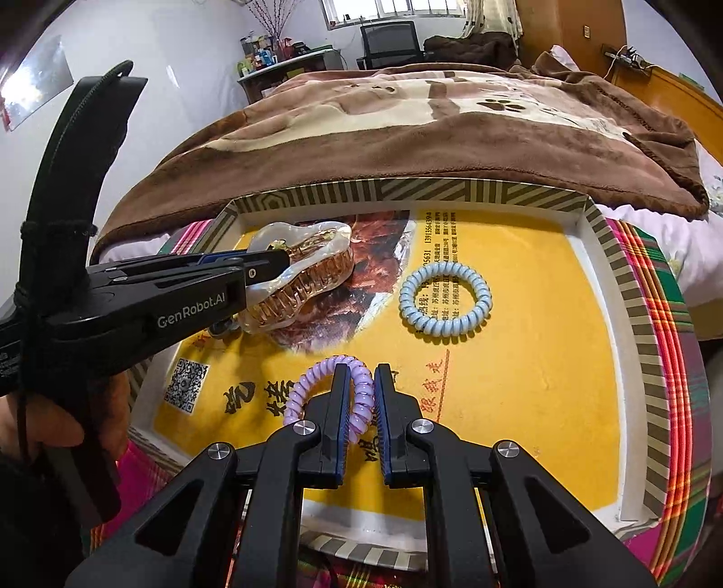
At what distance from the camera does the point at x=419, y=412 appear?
8 centimetres.

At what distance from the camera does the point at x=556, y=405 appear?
11 centimetres.

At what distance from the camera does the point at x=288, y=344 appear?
17 centimetres.

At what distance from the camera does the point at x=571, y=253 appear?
16 centimetres.

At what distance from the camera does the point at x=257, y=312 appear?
15 centimetres.

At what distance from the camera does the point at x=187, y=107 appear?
115 centimetres.

